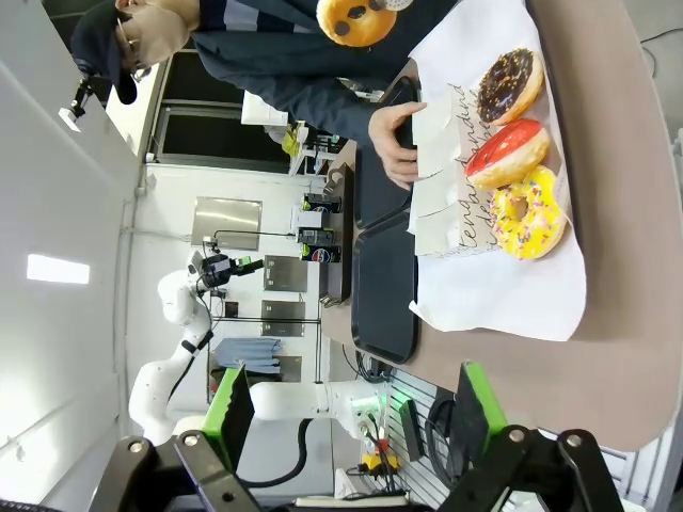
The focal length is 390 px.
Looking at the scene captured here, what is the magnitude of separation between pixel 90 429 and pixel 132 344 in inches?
43.07

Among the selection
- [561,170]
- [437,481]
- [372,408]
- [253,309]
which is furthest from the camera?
[253,309]

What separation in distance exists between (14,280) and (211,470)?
2.717 metres

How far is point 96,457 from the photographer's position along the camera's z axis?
259.8cm

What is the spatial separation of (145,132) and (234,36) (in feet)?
11.801

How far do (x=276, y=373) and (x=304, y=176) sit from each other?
6.873 feet

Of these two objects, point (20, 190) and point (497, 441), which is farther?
point (20, 190)

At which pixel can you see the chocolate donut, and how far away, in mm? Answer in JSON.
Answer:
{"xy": [510, 84], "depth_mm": 326}

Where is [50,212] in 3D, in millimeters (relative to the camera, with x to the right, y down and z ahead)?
(-2129, -371, 2240)

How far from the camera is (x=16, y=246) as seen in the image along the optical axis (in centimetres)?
185.9

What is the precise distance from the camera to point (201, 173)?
152.76 inches

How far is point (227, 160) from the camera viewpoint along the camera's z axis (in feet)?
12.990

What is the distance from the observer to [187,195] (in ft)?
12.530

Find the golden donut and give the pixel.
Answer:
(358, 18)

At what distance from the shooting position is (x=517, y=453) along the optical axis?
0.080 m

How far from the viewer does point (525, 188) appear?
326mm

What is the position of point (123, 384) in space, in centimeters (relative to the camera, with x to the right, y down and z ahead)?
(-219.1, 121.1, 331.0)

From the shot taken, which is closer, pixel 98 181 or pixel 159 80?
pixel 98 181

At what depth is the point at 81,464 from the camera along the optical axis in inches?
91.90
